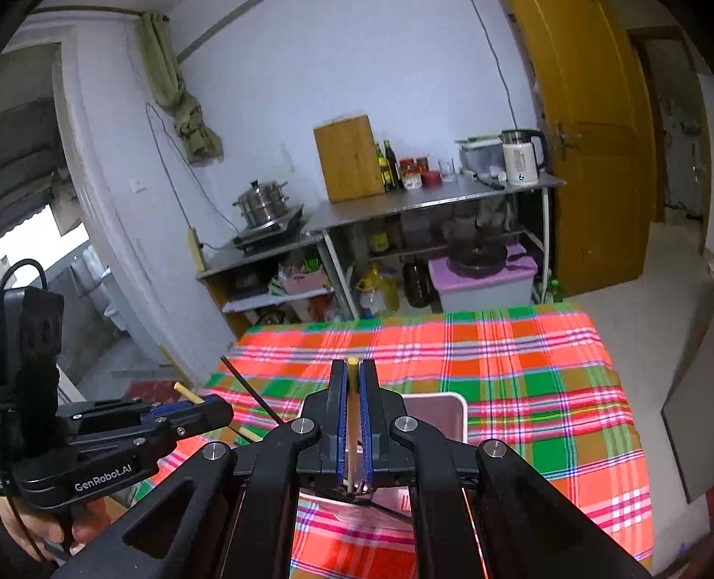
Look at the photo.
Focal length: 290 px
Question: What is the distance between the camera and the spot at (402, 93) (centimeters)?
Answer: 124.2 cm.

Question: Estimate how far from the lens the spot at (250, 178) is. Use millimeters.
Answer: 1568 mm.

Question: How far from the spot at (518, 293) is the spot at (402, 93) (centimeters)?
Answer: 117.8 cm.

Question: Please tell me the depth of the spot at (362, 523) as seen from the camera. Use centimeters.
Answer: 24.1 cm.

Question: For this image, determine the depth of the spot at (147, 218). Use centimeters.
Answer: 106.3 cm.

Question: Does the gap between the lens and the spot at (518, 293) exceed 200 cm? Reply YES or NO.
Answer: NO.

